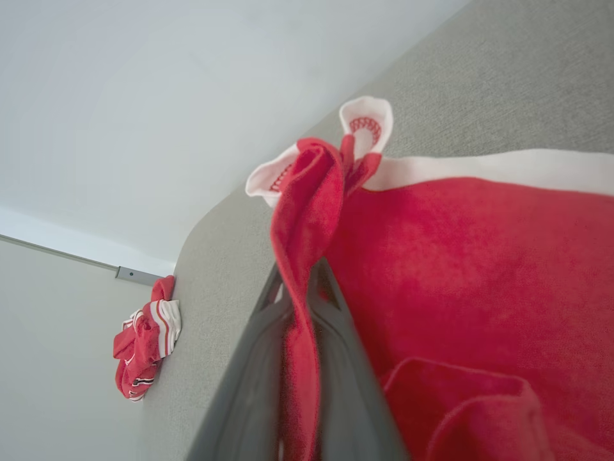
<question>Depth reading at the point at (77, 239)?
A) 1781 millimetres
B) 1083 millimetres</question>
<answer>B</answer>
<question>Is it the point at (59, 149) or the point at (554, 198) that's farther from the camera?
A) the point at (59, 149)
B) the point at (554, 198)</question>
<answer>A</answer>
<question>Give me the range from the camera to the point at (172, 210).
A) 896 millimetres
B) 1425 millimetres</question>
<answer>A</answer>
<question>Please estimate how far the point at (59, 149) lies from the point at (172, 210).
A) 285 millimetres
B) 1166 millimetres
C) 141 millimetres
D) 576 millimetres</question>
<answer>A</answer>
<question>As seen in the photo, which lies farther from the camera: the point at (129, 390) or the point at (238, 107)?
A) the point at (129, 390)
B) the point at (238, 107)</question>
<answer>B</answer>
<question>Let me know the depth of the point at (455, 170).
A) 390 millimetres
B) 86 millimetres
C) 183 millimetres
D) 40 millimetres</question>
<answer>C</answer>
